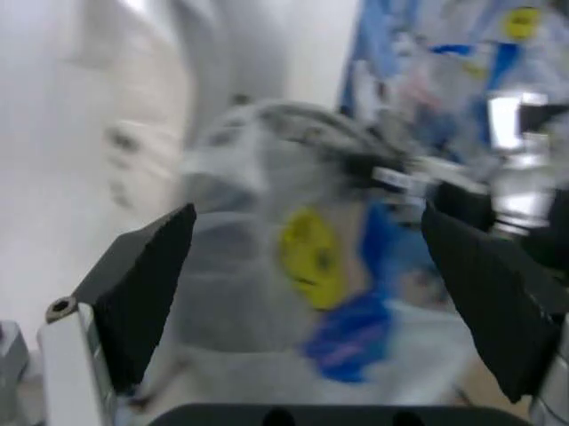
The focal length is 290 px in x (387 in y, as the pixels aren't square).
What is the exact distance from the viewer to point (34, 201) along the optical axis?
0.333 m

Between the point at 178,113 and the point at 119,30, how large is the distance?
90 millimetres

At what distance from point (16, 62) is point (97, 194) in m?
0.144

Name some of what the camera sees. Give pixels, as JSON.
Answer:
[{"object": "bag", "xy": [311, 254]}]

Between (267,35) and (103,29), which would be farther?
(267,35)

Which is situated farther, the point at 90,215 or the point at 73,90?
the point at 90,215

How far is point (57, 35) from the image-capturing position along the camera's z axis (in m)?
0.281

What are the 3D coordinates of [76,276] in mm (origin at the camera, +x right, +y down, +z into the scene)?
(-302, 69, 416)

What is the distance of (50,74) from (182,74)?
0.427 feet

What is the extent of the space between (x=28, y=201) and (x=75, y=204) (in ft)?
0.155

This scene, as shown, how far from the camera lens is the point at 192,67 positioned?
345 mm

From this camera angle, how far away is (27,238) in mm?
345

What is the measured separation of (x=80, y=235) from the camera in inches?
15.44

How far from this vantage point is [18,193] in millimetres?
317

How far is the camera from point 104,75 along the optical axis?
12.84 inches

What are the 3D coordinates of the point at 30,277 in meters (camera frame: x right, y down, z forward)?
(-0.327, 0.062, 0.370)

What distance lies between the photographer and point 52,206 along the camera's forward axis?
1.146 feet

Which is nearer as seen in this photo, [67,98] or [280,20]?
[67,98]
